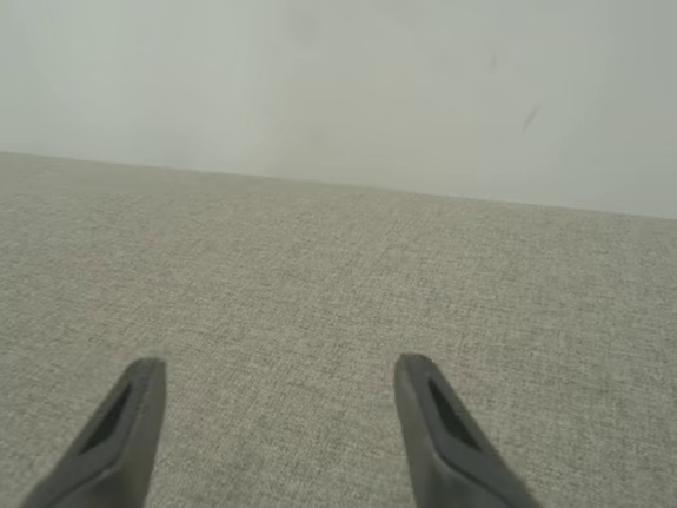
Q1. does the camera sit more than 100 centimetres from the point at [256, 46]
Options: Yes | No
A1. No

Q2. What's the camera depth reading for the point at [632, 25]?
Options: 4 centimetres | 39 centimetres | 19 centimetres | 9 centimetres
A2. 39 centimetres

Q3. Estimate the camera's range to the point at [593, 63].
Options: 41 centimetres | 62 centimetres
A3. 41 centimetres

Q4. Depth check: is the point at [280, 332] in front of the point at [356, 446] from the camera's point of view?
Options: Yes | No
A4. No

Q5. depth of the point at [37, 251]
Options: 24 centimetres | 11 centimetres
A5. 24 centimetres

